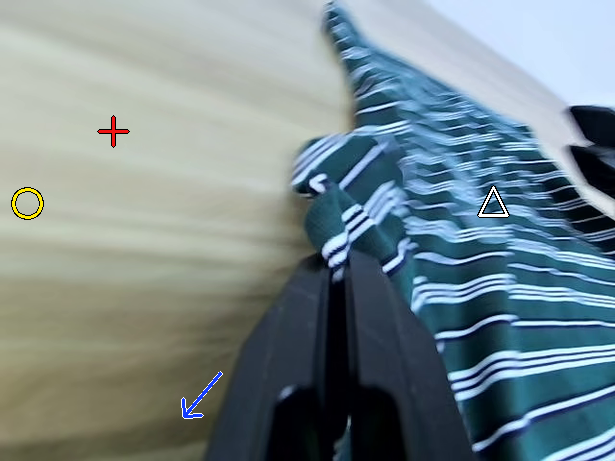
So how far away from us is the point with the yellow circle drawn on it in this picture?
87 mm
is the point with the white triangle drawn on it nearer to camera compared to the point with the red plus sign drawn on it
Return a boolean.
false
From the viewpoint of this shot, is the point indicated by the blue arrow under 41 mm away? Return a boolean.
false
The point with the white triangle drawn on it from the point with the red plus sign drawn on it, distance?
235 mm
